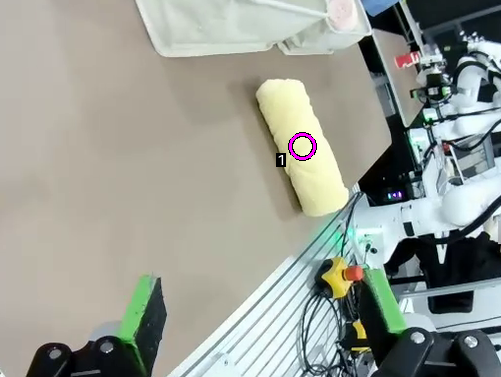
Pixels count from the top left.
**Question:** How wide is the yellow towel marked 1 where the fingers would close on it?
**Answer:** Approx. 7.4 cm.

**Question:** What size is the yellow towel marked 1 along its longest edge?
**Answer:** Approx. 21.8 cm.

